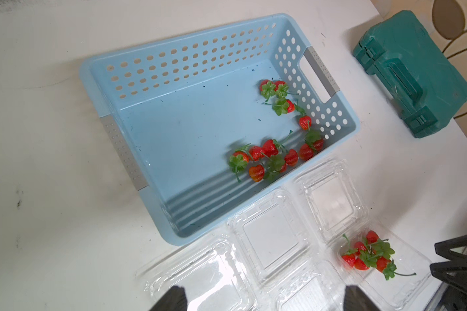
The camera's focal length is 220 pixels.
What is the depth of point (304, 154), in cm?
36.1
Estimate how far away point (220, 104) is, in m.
0.355
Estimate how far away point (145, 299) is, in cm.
25.6
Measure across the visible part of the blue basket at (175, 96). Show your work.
True size ≈ 29.1 cm
Edge pixels: (122, 159), (317, 55)
Apparent size = √((317 − 122)² + (159 − 55)²) = 221 px
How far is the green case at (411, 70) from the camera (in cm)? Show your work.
True size ≈ 23.5 cm
Edge pixels: (377, 24), (449, 121)
Apparent size = √((449 − 377)² + (121 − 24)²) = 121 px
Distance from the camera = focal length × true size ÷ apparent size = 220 × 23.5 ÷ 121 = 42.7 cm
